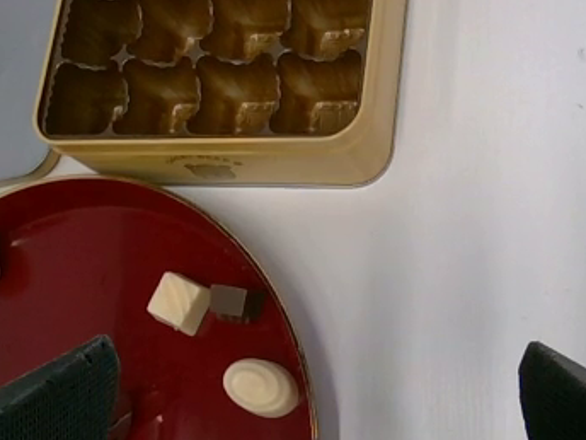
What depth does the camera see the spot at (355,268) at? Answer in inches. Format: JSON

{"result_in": 13.3}

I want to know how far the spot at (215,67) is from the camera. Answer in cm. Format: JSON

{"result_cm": 35.3}

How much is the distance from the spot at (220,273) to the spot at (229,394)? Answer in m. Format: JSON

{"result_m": 0.065}

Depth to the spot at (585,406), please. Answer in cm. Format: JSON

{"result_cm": 10.9}

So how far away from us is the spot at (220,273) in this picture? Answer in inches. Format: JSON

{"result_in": 14.0}

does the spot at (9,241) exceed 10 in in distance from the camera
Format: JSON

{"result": true}

